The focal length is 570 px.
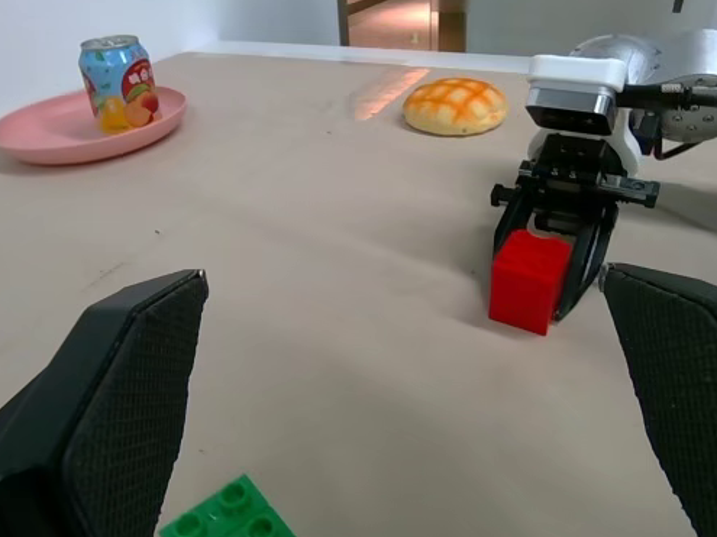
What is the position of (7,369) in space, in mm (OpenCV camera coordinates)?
(-184, 53, 296)

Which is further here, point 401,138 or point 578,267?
point 401,138

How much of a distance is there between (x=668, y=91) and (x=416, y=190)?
19.0cm

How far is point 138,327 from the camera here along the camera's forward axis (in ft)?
0.244

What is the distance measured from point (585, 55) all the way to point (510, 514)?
21.8 cm

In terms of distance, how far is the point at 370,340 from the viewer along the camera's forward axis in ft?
0.977

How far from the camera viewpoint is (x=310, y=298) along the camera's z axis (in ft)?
1.084

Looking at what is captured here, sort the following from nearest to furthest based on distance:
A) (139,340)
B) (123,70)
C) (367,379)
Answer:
(139,340)
(367,379)
(123,70)

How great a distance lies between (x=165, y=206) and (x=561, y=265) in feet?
1.003

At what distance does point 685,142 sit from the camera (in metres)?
0.339

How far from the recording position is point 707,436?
0.074 metres

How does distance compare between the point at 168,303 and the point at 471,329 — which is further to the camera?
the point at 471,329

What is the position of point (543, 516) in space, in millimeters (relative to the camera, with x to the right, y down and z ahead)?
(67, 90, 207)

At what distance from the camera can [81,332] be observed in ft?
0.240

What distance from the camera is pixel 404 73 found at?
713 mm

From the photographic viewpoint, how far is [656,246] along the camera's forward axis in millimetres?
354

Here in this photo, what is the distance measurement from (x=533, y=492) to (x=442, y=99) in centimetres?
37.2

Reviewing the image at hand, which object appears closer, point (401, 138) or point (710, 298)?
point (710, 298)

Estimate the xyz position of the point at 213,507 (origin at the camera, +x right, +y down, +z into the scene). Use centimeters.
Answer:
(-4.4, 7.3, 17.4)

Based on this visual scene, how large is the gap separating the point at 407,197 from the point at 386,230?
51mm

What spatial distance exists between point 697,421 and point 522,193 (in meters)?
0.266

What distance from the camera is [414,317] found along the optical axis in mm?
310

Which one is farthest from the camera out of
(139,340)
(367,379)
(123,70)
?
(123,70)
